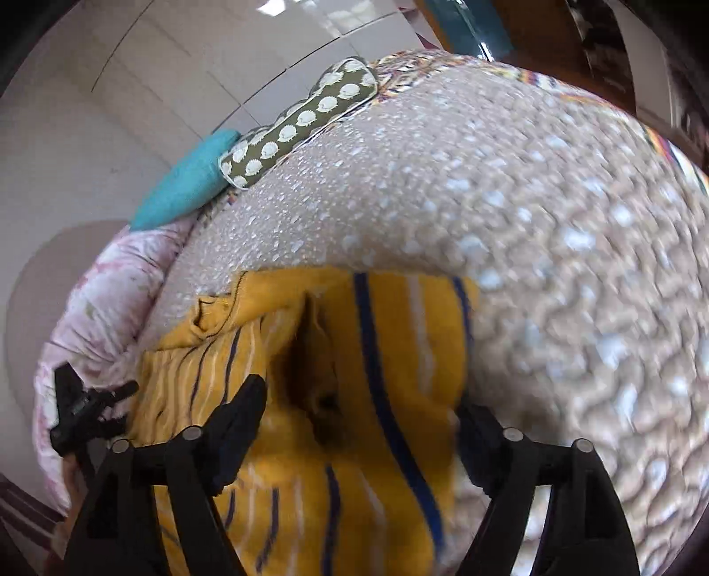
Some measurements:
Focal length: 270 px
Tell me the distance between the camera and the spot at (387, 200). Give it in inches.

8.4 inches

Could you check if the spot at (321, 464) is closer to the camera than 2 inches?

no

Which object has the greater depth, the spot at (262, 167) or the spot at (358, 447)?

the spot at (262, 167)

